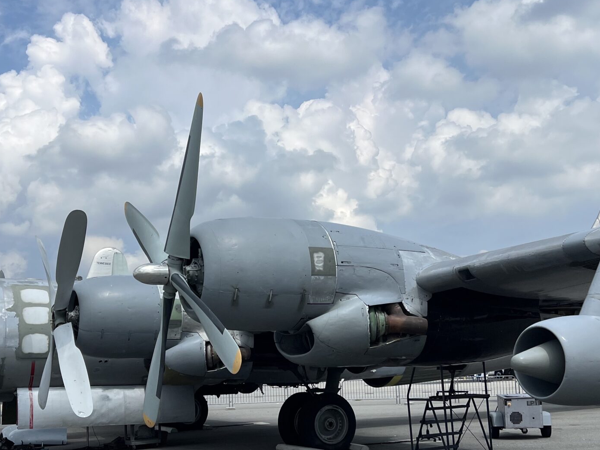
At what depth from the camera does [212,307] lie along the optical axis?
10619 millimetres

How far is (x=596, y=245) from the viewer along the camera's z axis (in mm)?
9342

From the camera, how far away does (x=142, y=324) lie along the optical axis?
45.8ft

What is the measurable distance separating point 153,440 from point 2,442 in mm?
3661

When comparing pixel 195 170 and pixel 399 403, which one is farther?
pixel 399 403

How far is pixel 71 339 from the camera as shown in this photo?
13.2m

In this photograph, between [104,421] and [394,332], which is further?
[104,421]

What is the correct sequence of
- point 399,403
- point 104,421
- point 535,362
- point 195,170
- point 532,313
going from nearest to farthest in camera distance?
point 535,362, point 195,170, point 532,313, point 104,421, point 399,403

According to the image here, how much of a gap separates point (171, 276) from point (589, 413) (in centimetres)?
1936

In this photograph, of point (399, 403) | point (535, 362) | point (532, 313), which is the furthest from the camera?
point (399, 403)

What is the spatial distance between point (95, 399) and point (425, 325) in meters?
7.72

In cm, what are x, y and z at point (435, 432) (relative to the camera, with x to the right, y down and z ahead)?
(354, 543, 1934)

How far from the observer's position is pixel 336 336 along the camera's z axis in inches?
434

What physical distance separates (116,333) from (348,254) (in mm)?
5021

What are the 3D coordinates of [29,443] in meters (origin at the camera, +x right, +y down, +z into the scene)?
(-5.76, 4.66, 15.47)

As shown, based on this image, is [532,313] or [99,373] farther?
[99,373]

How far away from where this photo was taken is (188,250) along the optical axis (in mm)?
10930

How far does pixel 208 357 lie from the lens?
1451cm

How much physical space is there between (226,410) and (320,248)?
21921mm

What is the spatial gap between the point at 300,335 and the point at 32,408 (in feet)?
22.8

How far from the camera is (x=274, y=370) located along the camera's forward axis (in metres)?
15.8

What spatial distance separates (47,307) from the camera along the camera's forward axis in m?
15.9

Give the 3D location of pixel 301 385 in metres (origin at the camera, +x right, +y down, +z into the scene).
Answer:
(0.04, 3.48, 16.00)
